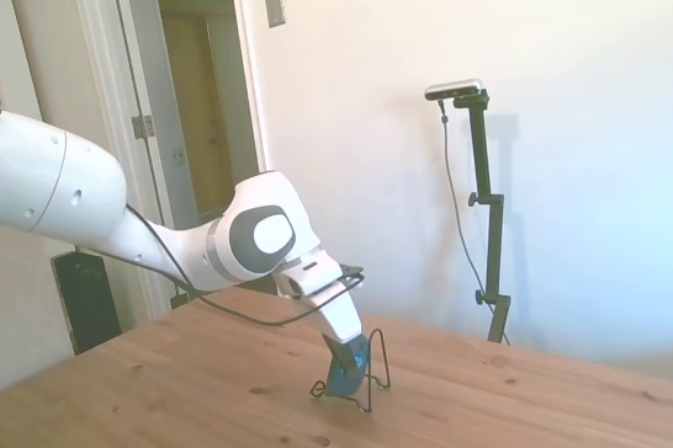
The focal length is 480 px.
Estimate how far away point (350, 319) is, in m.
0.645
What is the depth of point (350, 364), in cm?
73.7
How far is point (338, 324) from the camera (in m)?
0.641
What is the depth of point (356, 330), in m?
0.648
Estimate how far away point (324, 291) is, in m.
0.651
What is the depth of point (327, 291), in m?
0.650
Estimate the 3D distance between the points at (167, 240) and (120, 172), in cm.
17.2
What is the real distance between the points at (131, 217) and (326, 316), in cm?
28.3
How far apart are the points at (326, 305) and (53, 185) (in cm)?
35.5
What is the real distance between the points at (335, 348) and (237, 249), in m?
0.238
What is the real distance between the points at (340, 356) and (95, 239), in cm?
39.8
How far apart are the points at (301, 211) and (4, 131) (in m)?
0.384
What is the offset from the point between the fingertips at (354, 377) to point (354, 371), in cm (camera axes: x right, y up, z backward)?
-0.1, 1.3, 1.1
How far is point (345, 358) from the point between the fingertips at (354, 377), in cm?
4.2
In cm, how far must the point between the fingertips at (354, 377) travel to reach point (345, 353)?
4.9
